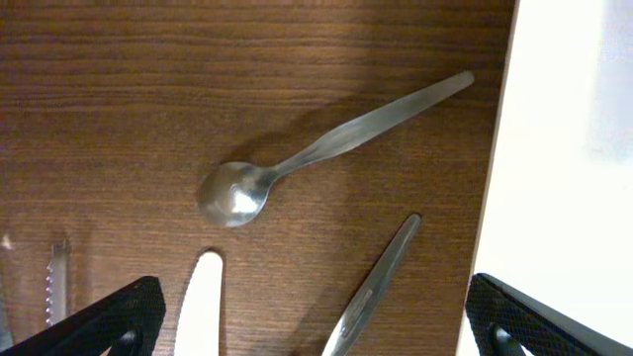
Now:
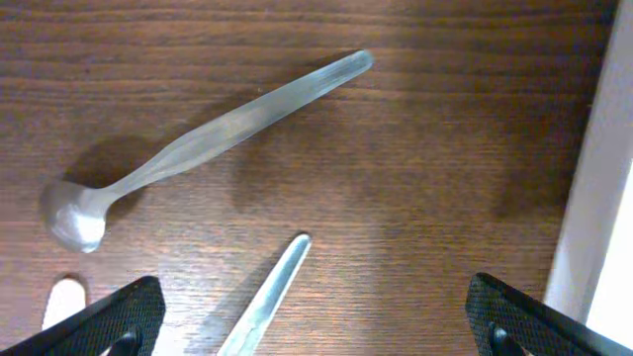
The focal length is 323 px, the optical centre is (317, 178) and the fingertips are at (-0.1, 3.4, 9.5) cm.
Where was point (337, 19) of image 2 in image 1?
[448, 48]
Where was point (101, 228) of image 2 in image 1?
[261, 203]
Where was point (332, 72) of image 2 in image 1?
[446, 85]
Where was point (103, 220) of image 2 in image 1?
[265, 195]
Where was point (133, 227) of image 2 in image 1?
[272, 208]
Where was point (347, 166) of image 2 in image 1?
[452, 159]
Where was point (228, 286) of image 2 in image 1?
[347, 260]
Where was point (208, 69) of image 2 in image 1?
[347, 82]
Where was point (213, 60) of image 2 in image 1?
[351, 76]
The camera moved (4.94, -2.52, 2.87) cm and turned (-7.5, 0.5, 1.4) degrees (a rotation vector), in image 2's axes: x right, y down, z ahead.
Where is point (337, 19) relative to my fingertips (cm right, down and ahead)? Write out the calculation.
Same point in image 1: (448, 48)
Lens distortion: small
Without the rotation = (448, 48) rotated by (7.5, -0.5, -1.4) degrees = (449, -7)
Shift in x = 449 - 337 = 112 px
Pixels from centre = 449 - 317 = 132 px
Depth = (focal length * move right - pixels from centre * move ahead) / shift = (323 * 4.94 - 132 * 2.87) / 112 = (1595.62 - 378.84) / 112 = 1216.78 / 112 = 10.9 cm
Right of the camera = (x - centre x) * depth / focal length = (337 - 317) * 10.9 / 323 = 0.7 cm
Down from the camera = (y - centre y) * depth / focal length = (19 - 178) * 10.9 / 323 = -5.4 cm
From the fingertips = (right, down, depth) - fingertips = (0.7, -5.4, 10.9) - (-0.1, 3.4, 9.5) = (0.8, -8.8, 1.4) cm
Between the fingers? no
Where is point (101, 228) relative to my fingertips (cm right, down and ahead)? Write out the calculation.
Same point in image 1: (261, 203)
Lens distortion: small
Without the rotation = (261, 203) rotated by (7.5, -0.5, -1.4) degrees = (258, 162)
Shift in x = 258 - 101 = 157 px
Pixels from centre = 258 - 317 = -59 px
Depth = (focal length * move right - pixels from centre * move ahead) / shift = (323 * 4.94 - (-59) * 2.87) / 157 = (1595.62 - (-169.33)) / 157 = 1764.95 / 157 = 11.2 cm
Right of the camera ~ -7.6 cm
Down from the camera ~ 1.8 cm
From the fingertips = (right, down, depth) - fingertips = (-7.6, 1.8, 11.2) - (-0.1, 3.4, 9.5) = (-7.5, -1.6, 1.7) cm
Between the fingers? no
